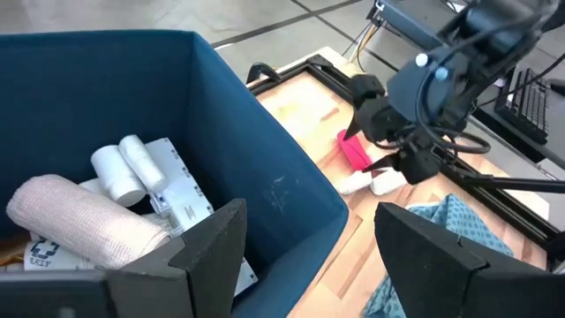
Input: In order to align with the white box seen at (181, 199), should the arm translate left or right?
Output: That's left.
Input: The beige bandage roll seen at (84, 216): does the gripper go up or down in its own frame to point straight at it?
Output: Move down.
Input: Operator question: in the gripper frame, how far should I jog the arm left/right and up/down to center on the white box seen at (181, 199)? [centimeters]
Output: Shift 13.6cm to the left and 10.6cm down.
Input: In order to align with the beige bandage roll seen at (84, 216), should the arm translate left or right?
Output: That's left.
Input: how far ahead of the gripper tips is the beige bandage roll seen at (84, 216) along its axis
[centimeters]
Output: Close to 15.8cm.
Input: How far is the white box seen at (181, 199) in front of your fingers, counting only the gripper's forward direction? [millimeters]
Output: It's 214mm.
